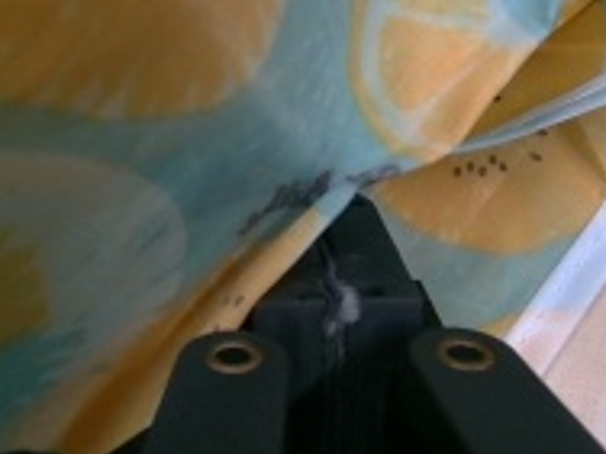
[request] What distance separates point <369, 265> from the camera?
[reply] It's 8.6 centimeters away.
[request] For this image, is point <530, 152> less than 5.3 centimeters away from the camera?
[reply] no
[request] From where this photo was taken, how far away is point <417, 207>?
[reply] Roughly 10.8 centimeters.
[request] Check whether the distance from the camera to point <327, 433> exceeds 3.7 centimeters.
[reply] yes
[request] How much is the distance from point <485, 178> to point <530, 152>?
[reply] Close to 1.1 centimeters.
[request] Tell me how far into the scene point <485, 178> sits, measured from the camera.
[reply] The camera is 11.1 centimeters from point <485, 178>.
